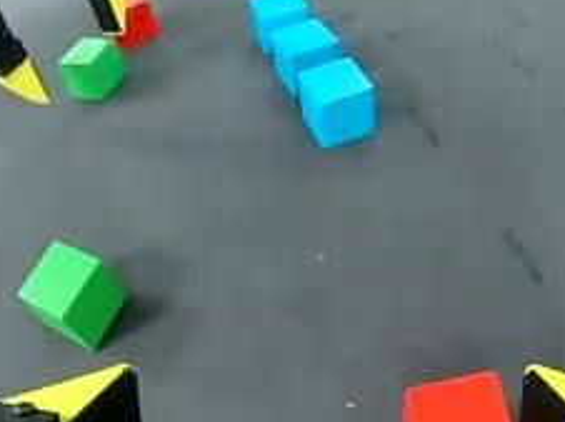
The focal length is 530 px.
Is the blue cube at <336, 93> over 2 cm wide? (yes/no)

Yes

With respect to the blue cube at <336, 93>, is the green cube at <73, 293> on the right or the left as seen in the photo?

Left

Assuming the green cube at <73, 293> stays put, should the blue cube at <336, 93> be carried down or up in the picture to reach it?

Down

